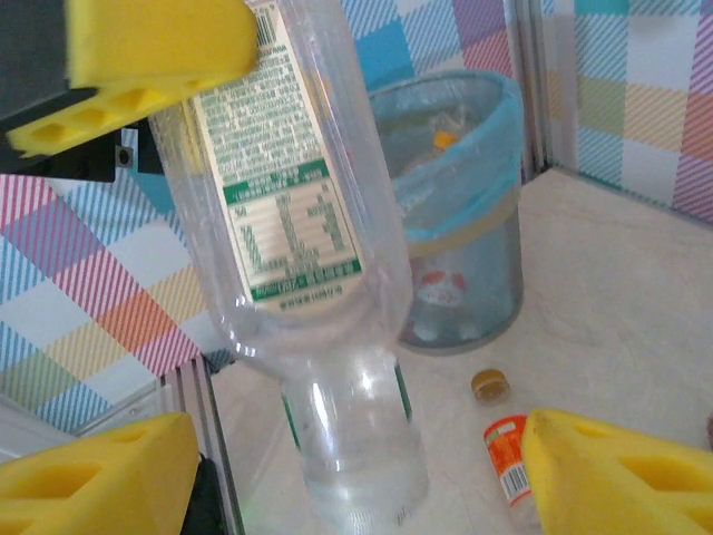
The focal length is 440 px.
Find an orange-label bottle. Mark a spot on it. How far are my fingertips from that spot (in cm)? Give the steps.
Where the fingertips would meet: pixel (358, 434), depth ≈ 9.3 cm
Orange-label bottle: pixel (504, 435), depth ≈ 42.0 cm
Forward = object depth − fingertip depth = 42.0 − 9.3 = 32.7 cm
Right of the fingertips ≈ 14.6 cm
Down from the fingertips ≈ 12.5 cm
Total distance = √(forward² + right² + down²) = √(32.7² + 14.6² + 12.5²) = 37.9 cm
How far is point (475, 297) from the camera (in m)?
0.512
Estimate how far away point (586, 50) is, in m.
0.639
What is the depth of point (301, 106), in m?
0.102
